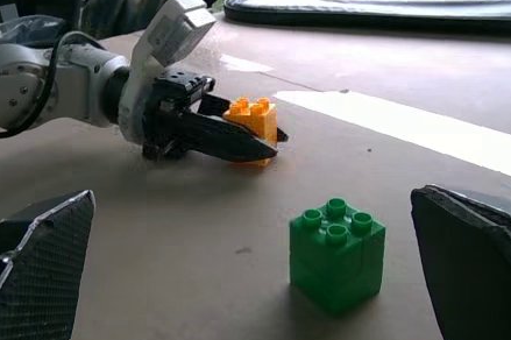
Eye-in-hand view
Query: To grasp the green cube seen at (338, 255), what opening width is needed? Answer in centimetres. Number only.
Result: 4
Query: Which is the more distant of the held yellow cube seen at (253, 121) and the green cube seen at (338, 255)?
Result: held yellow cube
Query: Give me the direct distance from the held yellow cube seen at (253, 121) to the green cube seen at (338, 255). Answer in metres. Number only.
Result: 0.15
